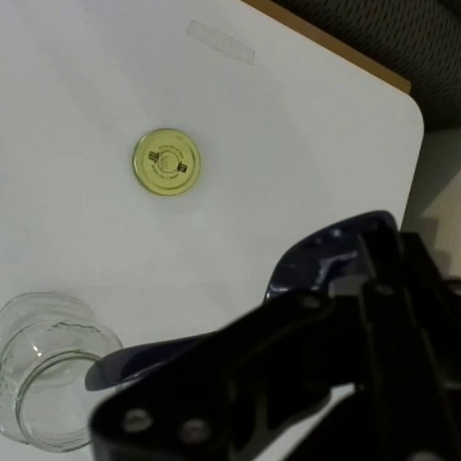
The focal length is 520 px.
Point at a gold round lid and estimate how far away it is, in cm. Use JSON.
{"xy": [165, 160], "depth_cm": 51.4}
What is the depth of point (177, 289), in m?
0.531
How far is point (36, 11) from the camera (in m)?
0.458
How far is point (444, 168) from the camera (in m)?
0.982
